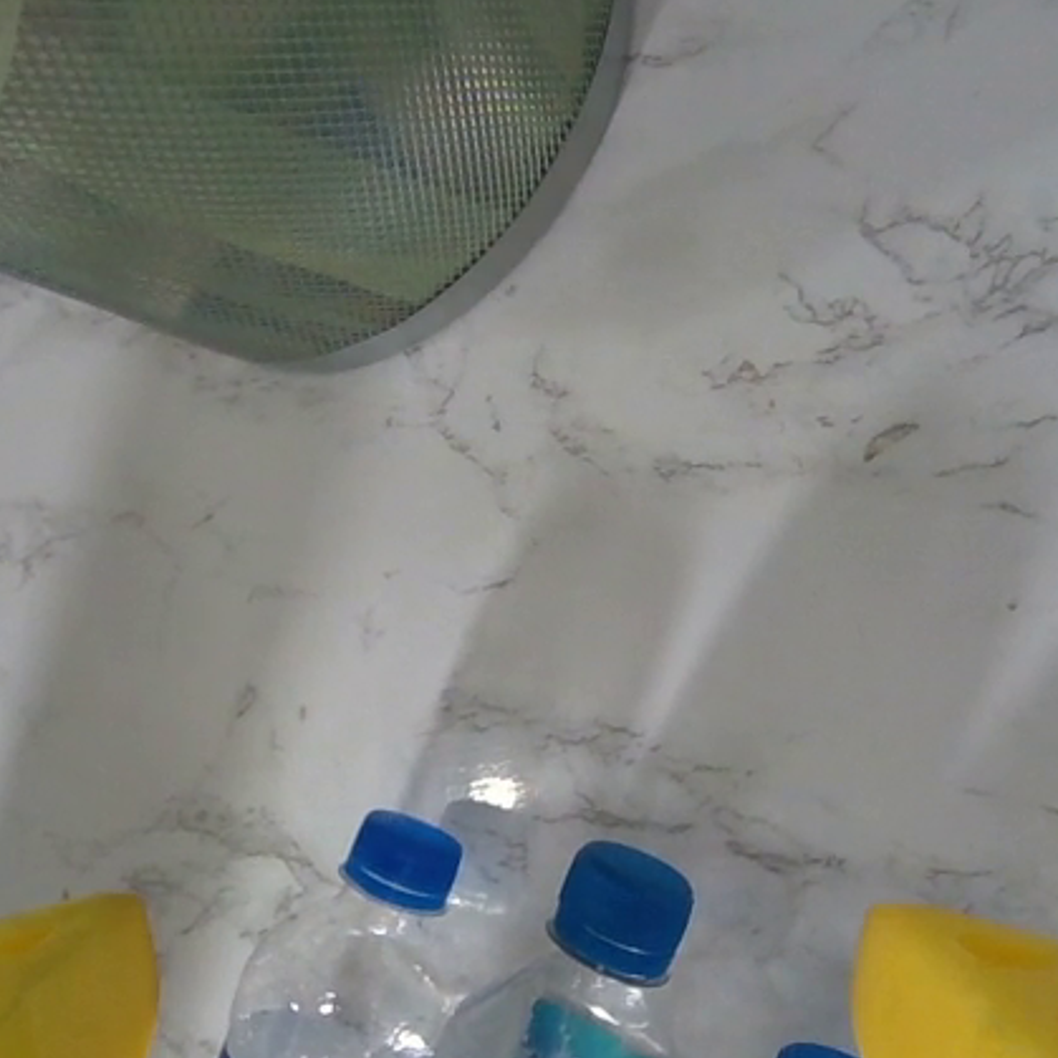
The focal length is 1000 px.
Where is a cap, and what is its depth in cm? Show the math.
Location: (624, 905)
Edge pixels: (560, 885), (683, 939)
Span in pixels = √((683 − 560)² + (939 − 885)²) = 134 px
Actual span ≈ 3.1 cm
Distance = focal length × actual span ÷ span in pixels = 1000 × 3.1 ÷ 134 = 23.1 cm
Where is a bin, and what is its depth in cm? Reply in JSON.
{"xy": [301, 160], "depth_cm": 23.7}
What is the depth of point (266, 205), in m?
0.24
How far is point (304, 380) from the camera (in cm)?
35.5
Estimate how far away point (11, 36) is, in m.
0.17
